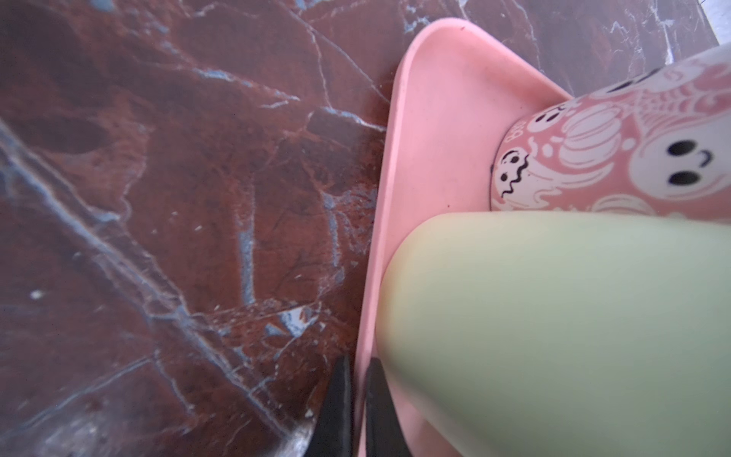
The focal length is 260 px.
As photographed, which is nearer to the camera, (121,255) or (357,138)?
(121,255)

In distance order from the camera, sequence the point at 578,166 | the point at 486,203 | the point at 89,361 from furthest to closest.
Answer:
the point at 486,203
the point at 578,166
the point at 89,361

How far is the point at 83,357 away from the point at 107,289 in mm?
17

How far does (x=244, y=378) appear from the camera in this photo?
8.4 centimetres

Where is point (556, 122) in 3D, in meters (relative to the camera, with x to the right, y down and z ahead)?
(0.082, -0.042, 0.109)

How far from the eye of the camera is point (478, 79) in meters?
0.122

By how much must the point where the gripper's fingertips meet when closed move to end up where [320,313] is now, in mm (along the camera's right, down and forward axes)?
(-16, -21, 1)

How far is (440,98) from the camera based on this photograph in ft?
0.373

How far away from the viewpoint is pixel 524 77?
0.419ft

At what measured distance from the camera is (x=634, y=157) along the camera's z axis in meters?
0.083

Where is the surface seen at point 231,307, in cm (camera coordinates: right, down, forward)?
(-4.2, 2.4, 8.2)

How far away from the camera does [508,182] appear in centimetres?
11.9

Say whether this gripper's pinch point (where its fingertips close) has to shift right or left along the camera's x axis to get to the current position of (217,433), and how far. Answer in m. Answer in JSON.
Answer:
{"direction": "left", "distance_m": 0.045}

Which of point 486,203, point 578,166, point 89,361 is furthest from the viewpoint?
point 486,203

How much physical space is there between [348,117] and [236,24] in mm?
44

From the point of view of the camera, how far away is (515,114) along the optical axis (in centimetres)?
13.4

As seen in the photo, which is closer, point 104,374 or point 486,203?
point 104,374

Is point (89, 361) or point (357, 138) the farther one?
point (357, 138)

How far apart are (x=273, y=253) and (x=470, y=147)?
0.324 feet

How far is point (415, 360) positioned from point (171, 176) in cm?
9.2

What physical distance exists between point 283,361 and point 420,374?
47 millimetres

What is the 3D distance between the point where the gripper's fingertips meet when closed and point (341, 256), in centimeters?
4.1

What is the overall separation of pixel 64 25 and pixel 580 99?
6.80 inches

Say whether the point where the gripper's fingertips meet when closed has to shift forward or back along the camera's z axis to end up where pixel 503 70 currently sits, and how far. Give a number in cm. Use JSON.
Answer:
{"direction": "forward", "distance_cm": 3.0}

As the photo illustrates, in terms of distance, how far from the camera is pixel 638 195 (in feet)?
0.266

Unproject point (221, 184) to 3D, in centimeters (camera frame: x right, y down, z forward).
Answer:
(-4.5, -1.3, 8.1)

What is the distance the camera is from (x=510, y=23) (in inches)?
5.58
